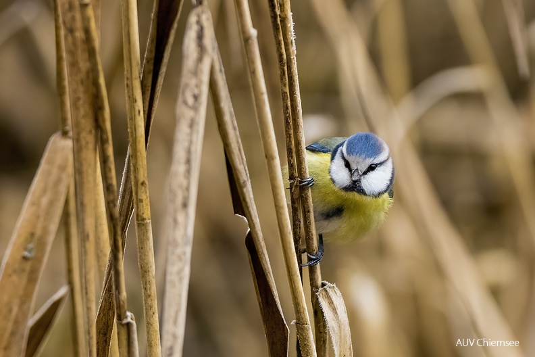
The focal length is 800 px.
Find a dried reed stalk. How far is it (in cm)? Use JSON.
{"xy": [186, 176], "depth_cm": 28.8}
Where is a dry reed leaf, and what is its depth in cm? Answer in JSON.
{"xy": [261, 283], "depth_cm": 32.3}
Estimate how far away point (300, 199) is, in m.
0.358
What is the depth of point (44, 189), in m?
0.311
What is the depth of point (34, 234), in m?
0.309
